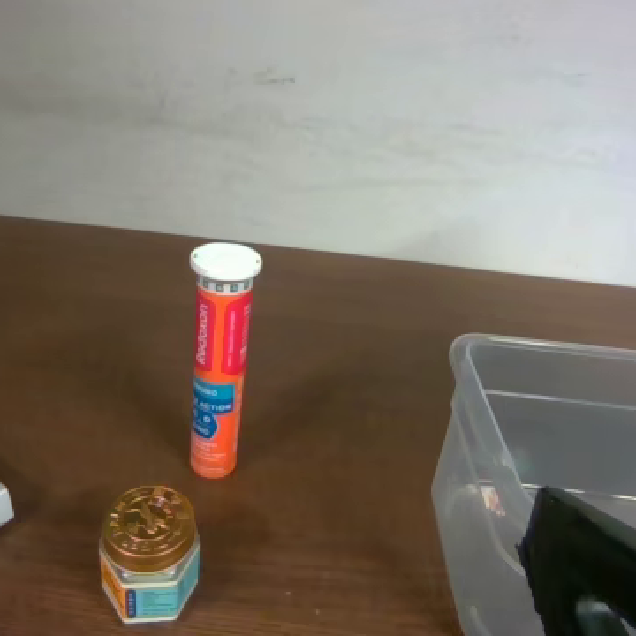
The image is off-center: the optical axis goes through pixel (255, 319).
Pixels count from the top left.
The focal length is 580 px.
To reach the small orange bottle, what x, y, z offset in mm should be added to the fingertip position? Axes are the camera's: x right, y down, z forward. -14, -61, 182
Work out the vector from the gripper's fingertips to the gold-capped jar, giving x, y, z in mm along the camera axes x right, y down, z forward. -43, 58, 140
